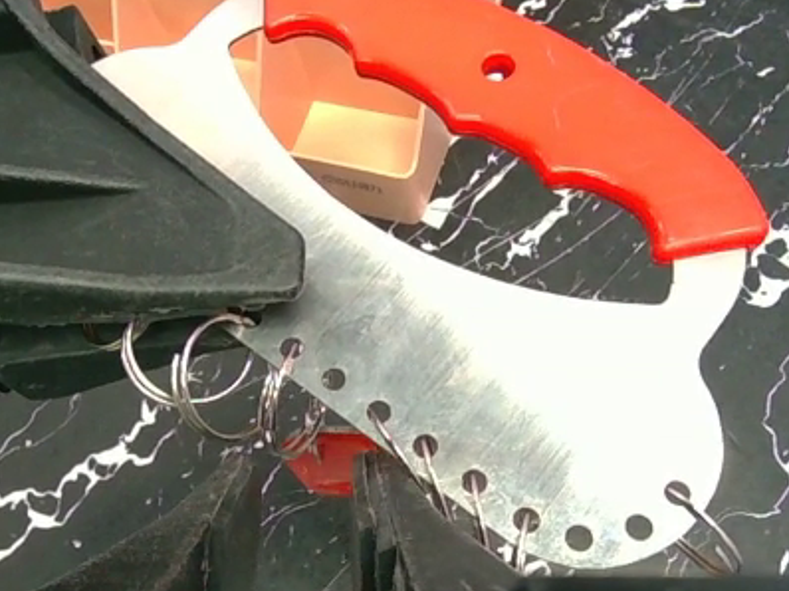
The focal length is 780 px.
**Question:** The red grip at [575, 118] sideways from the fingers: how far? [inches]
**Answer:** Looks like 2.0 inches to the right.

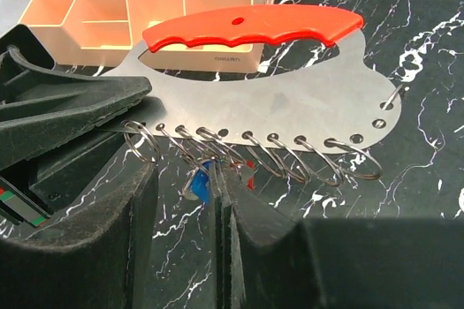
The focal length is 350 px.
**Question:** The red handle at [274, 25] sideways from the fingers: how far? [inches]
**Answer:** Looks like 1.7 inches to the right.

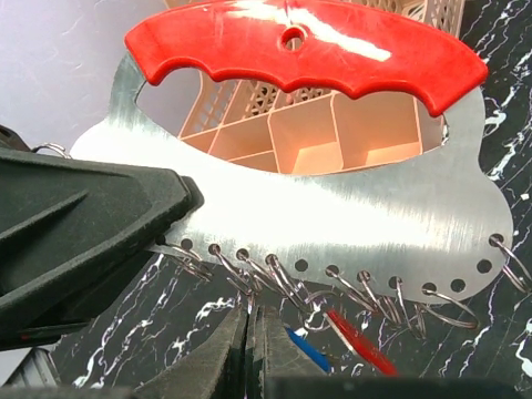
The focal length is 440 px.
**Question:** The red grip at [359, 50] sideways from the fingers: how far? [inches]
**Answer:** Looks like 1.4 inches to the right.

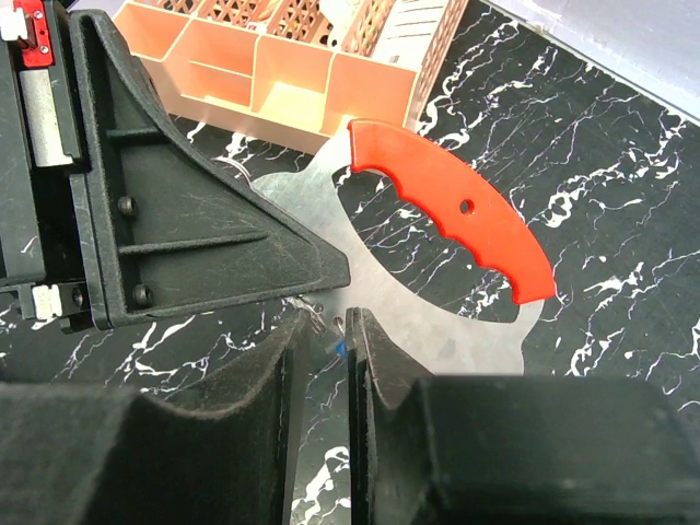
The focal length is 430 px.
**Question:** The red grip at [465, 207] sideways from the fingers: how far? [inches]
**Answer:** Looks like 2.3 inches to the right.

